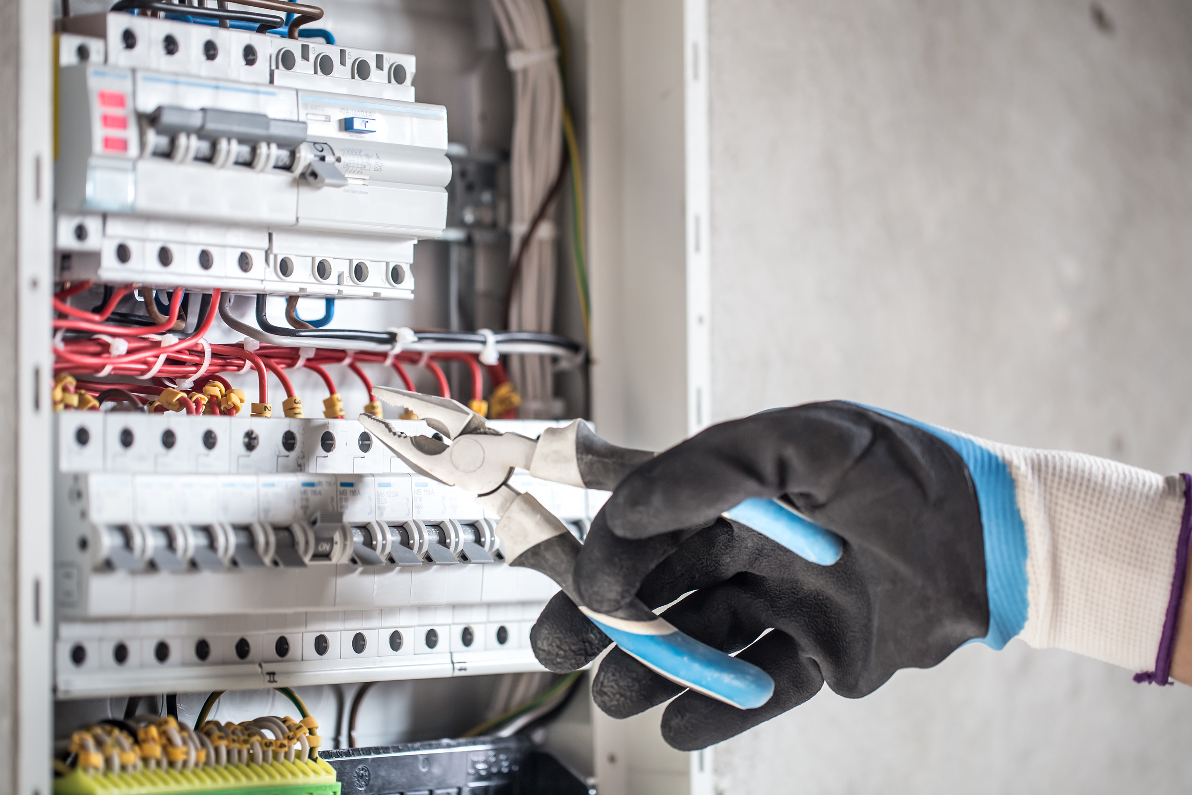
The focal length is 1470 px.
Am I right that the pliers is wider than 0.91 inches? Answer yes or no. Yes.
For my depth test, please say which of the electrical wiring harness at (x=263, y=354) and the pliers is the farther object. The electrical wiring harness.
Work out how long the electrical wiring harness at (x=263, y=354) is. 9.1 inches.
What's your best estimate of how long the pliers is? 7.2 inches.
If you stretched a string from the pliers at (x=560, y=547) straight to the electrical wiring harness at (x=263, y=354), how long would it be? 7.8 inches.
